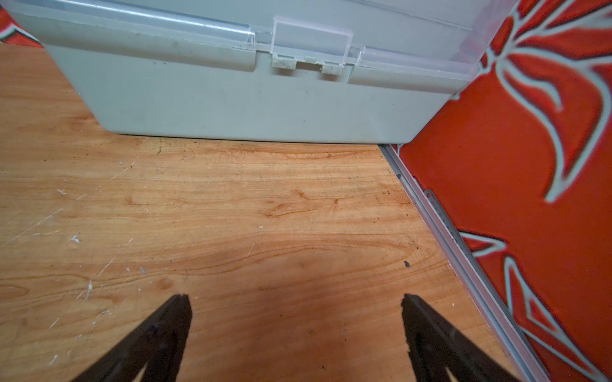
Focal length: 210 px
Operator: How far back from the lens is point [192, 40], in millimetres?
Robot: Approx. 166 mm
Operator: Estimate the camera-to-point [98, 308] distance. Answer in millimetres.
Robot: Approx. 142 mm
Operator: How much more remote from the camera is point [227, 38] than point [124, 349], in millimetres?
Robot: Approx. 102 mm
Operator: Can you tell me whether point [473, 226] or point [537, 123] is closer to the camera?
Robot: Point [537, 123]
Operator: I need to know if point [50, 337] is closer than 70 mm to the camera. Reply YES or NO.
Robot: NO
